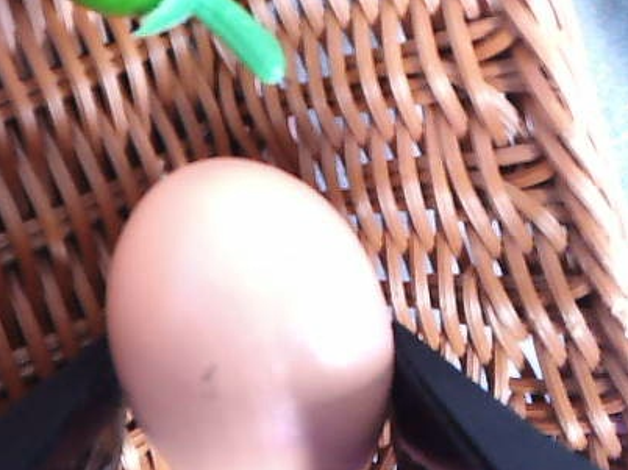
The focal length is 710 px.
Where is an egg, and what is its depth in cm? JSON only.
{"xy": [252, 336], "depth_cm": 9.3}
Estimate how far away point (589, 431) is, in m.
0.127
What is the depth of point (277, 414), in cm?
9.2
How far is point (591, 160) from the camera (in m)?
0.112
